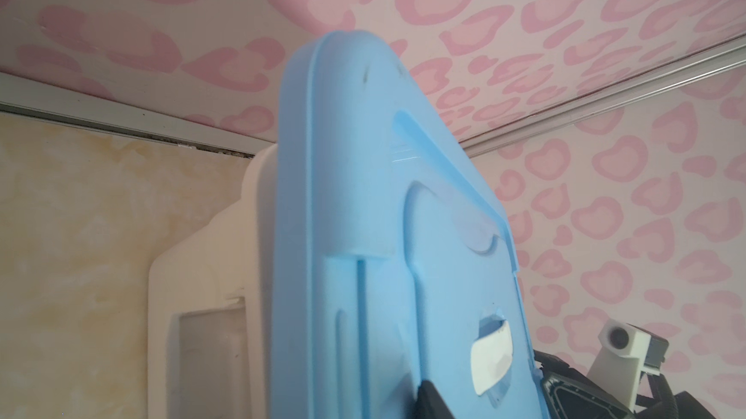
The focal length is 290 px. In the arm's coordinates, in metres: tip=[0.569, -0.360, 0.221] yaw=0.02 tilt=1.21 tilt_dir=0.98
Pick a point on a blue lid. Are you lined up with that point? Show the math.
Blue lid: at (354, 318)
Spot straight below the gripper: (356, 399)
Error right in the picture ≈ -0.029 m
Error up in the picture ≈ 0.020 m
Picture right, in the arm's axes = (cos(yaw), sin(yaw)) = (cos(0.02), sin(0.02)) = (1.000, 0.020)
Picture up, in the arm's axes = (-sin(yaw), cos(yaw)) = (-0.020, 1.000)
Move = error right × picture right + error up × picture up = -0.029 × (1.000, 0.020) + 0.020 × (-0.020, 1.000) = (-0.029, 0.019) m
Target = tip + move = (0.569, -0.360) + (-0.029, 0.019) = (0.540, -0.341) m
Distance to move = √((-0.029)² + 0.019²) = 0.035 m
Lined up (within 0.02 m)? 0.035 ≥ 0.02, so no
